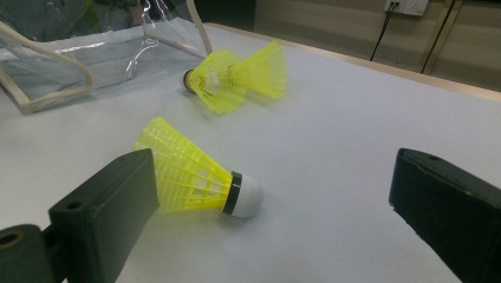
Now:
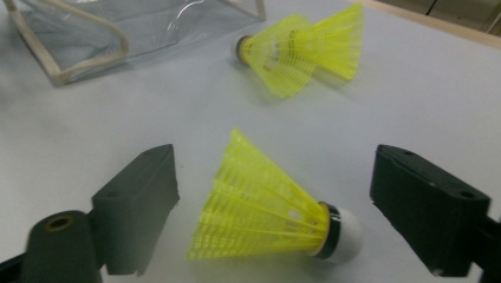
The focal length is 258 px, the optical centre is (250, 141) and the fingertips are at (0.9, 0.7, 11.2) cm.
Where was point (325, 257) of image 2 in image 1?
[230, 212]
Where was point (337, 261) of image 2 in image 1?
[241, 215]
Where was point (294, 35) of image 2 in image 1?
[230, 67]
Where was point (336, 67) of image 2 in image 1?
[264, 90]
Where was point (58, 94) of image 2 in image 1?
[26, 120]
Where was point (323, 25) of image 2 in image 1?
[251, 59]
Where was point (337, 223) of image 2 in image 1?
[238, 188]
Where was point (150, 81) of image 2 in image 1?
[110, 107]
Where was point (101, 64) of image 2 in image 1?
[67, 95]
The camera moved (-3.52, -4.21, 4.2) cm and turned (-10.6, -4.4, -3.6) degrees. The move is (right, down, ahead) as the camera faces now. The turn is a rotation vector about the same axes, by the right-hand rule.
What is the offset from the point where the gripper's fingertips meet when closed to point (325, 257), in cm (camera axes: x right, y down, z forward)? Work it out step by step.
Same point in image 1: (230, 212)
Lens distortion: small
With the camera's turn undone = (230, 212) rotated by (10.6, 4.4, 3.6) degrees = (247, 162)
Disparity in y = 162 - 257 = -95 px
Pixels from centre = 162 - 141 = 21 px
Depth = (focal length × move down - pixels from centre × move ahead) / disparity = (258 × (-4.21) - 21 × 4.2) / (-95) = (-1086.18 - 88.2) / (-95) = -1174.38 / (-95) = 12.4 cm
Right of the camera ≈ 3.7 cm
Down from the camera ≈ 5.7 cm
Offset = (right, down, depth) - fingertips = (3.7, 5.7, 12.4) - (0.9, 0.7, 11.2) = (2.8, 5.0, 1.2) cm
Would closing now pinch that exact spot? no
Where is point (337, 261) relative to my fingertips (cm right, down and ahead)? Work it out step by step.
Same point in image 1: (241, 215)
Lens distortion: small
With the camera's turn undone = (241, 215) rotated by (10.6, 4.4, 3.6) degrees = (258, 165)
Disparity in y = 165 - 261 = -96 px
Pixels from centre = 165 - 141 = 24 px
Depth = (focal length × move down - pixels from centre × move ahead) / disparity = (258 × (-4.21) - 24 × 4.2) / (-96) = (-1086.18 - 100.8) / (-96) = -1186.98 / (-96) = 12.4 cm
Right of the camera = (x - centre x) × depth / focal length = (337 - 250) × 12.4 / 258 = 4.2 cm
Down from the camera = (y - centre y) × depth / focal length = (261 - 141) × 12.4 / 258 = 5.8 cm
Offset = (right, down, depth) - fingertips = (4.2, 5.8, 12.4) - (0.9, 0.7, 11.2) = (3.3, 5.1, 1.2) cm
Would closing now pinch that exact spot? no
